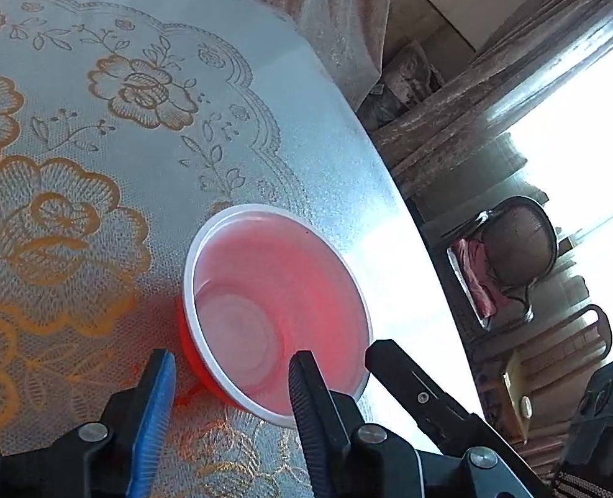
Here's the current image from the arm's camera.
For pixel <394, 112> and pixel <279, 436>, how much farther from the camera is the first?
2070 millimetres
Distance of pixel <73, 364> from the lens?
144 millimetres
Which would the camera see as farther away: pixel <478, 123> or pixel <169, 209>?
Pixel <478, 123>
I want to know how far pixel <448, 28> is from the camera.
2216 millimetres
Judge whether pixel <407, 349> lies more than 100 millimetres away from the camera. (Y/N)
Y
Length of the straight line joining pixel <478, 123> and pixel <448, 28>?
830 millimetres
